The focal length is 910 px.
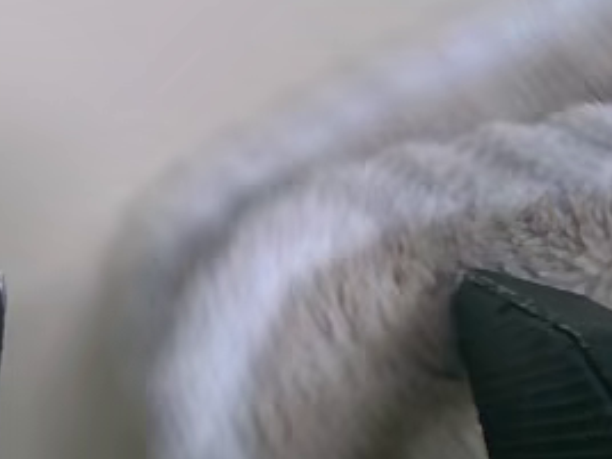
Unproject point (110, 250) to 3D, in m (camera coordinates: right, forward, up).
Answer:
(-0.025, 0.115, -0.003)

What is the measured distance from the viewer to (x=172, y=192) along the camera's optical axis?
0.393 ft

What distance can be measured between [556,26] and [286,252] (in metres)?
0.060

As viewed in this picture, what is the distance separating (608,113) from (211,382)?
59 millimetres

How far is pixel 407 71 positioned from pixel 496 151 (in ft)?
0.080

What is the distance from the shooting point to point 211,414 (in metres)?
0.093

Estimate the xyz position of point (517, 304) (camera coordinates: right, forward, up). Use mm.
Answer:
(19, 89, -7)

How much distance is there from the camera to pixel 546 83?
0.127 m

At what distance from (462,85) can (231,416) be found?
0.194ft

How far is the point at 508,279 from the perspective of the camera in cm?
9.4

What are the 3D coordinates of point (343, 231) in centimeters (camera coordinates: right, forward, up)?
(0.4, 10.1, 0.0)

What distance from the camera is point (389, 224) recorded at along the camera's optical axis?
0.103m

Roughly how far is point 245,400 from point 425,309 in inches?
0.88

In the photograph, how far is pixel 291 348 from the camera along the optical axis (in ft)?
0.316

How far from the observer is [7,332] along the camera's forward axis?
10.8 cm

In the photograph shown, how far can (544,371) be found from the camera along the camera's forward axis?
85 mm

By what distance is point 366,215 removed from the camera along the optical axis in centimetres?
10.3
